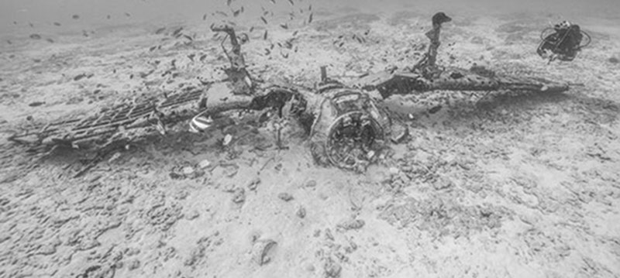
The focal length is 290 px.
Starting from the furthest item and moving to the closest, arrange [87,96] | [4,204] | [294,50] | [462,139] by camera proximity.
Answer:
[294,50], [87,96], [462,139], [4,204]

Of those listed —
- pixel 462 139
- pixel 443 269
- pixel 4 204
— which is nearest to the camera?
pixel 443 269

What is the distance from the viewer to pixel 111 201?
14.4 feet

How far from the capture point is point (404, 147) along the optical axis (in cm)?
543

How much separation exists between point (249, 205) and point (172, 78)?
24.1ft

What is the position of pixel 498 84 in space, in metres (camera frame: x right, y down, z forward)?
(4.23, -1.23, 6.50)

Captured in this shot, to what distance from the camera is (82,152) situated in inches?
212

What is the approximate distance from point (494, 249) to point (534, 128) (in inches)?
153

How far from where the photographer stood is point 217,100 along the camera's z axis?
540cm

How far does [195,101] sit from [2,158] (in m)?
3.73

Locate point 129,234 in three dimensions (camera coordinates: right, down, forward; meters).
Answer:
(-2.39, 1.27, 3.85)

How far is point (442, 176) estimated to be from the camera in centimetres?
469

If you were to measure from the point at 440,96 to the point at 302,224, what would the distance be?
5.31 metres

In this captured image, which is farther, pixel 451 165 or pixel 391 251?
pixel 451 165

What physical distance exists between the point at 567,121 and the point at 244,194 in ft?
22.7

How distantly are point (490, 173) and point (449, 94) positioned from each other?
3.24 meters

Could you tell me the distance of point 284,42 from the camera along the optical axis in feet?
47.8

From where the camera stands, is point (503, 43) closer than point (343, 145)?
No

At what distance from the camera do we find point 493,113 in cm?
661

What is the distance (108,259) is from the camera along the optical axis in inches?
138

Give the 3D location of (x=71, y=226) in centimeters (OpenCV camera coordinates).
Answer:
(-326, 120, 396)

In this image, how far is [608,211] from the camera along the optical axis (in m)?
3.96

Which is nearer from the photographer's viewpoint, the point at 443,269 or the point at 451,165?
the point at 443,269
